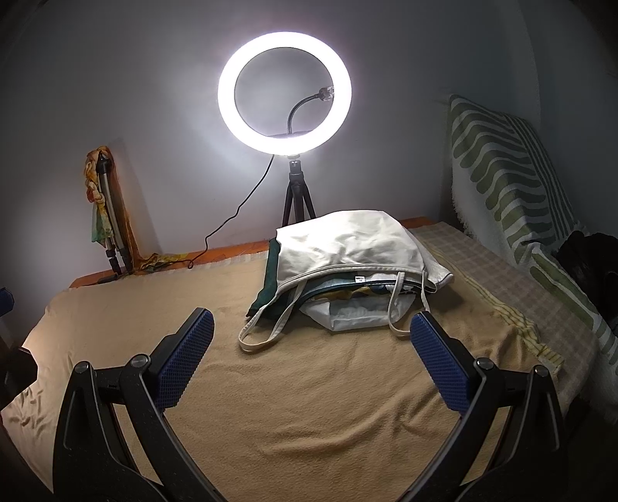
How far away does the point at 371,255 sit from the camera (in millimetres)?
367

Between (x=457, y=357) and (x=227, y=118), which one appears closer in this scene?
(x=457, y=357)

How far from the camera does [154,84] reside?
1.228ft

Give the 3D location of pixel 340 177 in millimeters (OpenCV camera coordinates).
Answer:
(80, -170, 591)

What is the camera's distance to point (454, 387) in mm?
60

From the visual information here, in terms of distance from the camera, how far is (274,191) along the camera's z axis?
562mm

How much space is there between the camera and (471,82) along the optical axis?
0.525 metres

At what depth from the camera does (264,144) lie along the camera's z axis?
0.449m

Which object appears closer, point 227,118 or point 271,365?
point 271,365

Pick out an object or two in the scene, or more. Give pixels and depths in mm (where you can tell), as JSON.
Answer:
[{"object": "white cloth tote bag", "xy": [347, 243], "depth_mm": 390}, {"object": "tripod", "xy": [296, 188], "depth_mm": 506}, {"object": "tan blanket", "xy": [309, 386], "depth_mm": 235}, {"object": "checked sheet", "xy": [483, 270], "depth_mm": 402}, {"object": "green-striped cushion", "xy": [510, 166]}]

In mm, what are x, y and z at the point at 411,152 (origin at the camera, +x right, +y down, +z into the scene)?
(292, -260, 602)

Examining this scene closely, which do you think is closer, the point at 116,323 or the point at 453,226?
the point at 116,323

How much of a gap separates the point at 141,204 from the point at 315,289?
1.601ft

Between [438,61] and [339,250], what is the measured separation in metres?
0.664

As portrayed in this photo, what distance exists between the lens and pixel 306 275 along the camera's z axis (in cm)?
33.6

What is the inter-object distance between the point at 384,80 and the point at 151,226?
0.714m

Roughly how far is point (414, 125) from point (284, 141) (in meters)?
0.389

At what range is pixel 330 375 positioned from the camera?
9.75 inches
